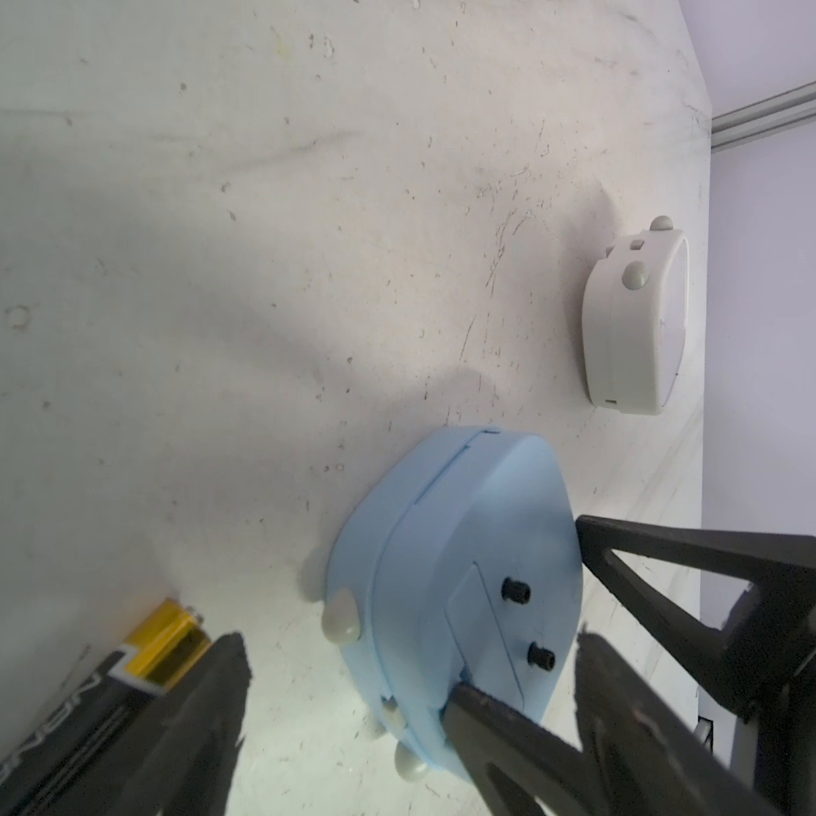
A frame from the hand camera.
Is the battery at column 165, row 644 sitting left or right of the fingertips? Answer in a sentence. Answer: From the hand's current position, the battery at column 165, row 644 is to the left.
